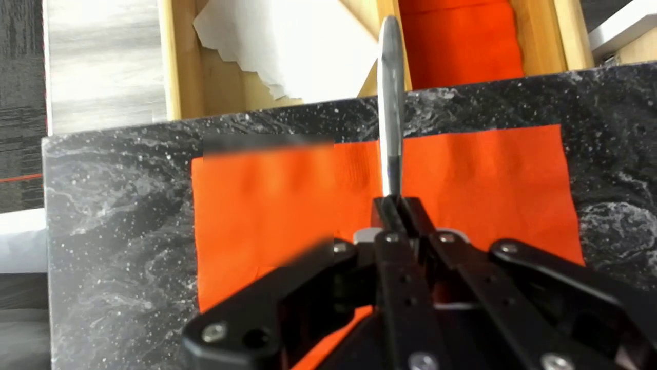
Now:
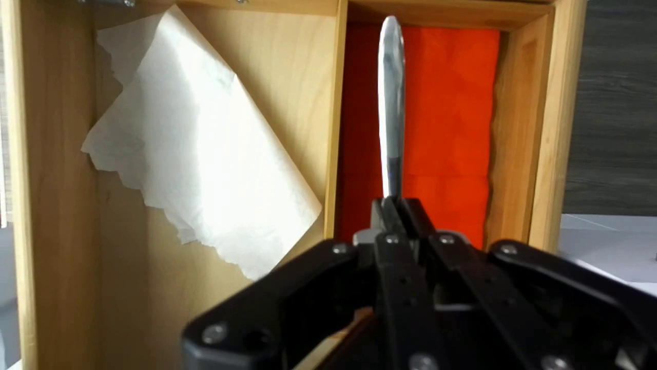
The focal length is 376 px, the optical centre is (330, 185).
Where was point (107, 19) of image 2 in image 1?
out of view
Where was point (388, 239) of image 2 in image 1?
on the gripper
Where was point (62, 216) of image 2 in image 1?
[187, 61]
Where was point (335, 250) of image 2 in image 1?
on the gripper
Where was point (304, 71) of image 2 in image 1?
out of view
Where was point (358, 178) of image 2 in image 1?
[406, 19]
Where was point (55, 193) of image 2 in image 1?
[183, 39]
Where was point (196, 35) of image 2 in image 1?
out of view
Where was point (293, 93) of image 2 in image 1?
out of view
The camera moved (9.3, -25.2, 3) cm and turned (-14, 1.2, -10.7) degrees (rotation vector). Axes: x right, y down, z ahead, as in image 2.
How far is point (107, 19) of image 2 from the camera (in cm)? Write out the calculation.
Match in image 1: out of view, so can't triangulate
Depth ~ 31.0 cm
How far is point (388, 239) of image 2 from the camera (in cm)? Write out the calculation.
Match in image 1: it moves with the camera, so can't triangulate
Depth ~ 12.7 cm
